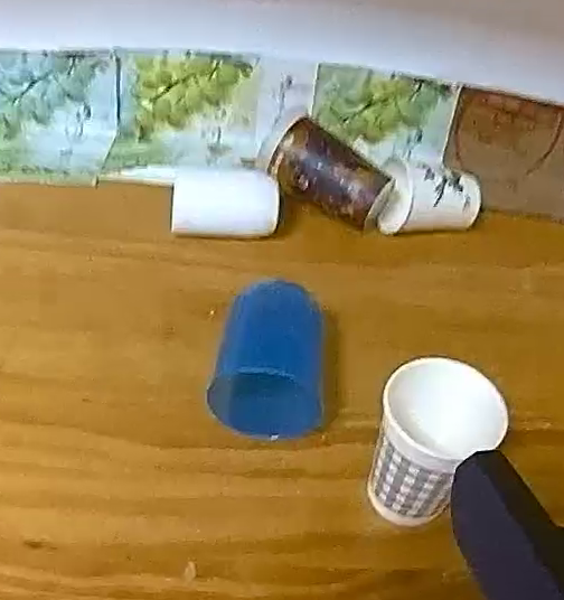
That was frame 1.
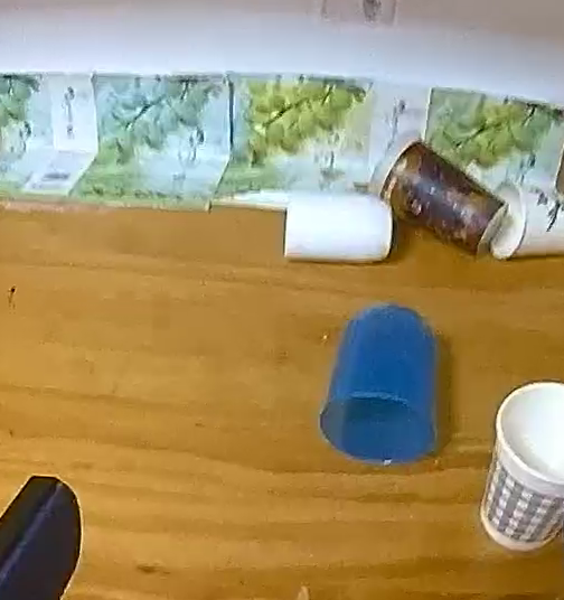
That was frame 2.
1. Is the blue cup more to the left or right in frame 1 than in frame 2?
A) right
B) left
B)
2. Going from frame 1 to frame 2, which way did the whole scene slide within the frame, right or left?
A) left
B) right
B)
